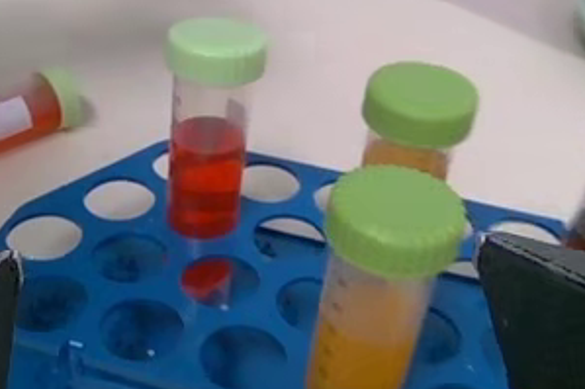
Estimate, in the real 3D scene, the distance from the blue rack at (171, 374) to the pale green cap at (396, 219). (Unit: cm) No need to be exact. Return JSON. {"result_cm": 9}
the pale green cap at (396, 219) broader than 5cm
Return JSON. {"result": false}
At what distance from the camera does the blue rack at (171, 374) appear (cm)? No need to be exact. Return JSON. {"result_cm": 24}
